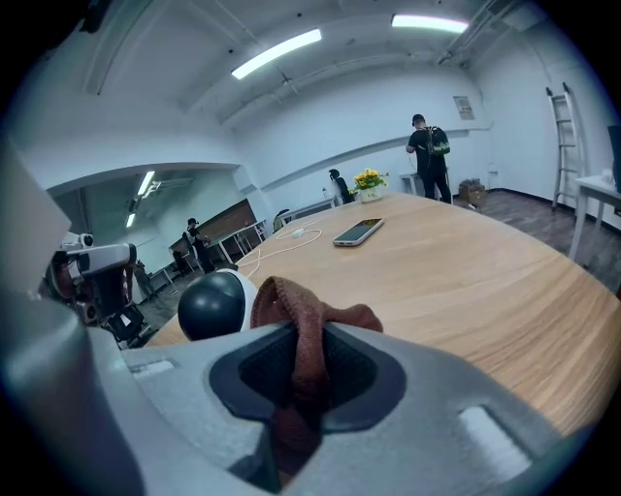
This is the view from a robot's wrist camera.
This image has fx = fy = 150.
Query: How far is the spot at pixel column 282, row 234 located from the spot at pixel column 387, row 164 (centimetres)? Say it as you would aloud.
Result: Two hundred ninety-two centimetres.
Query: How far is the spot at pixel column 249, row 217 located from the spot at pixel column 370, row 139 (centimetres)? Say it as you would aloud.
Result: Three hundred twenty-eight centimetres.
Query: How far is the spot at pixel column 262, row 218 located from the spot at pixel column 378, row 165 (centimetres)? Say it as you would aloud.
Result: Two hundred eighty-seven centimetres.
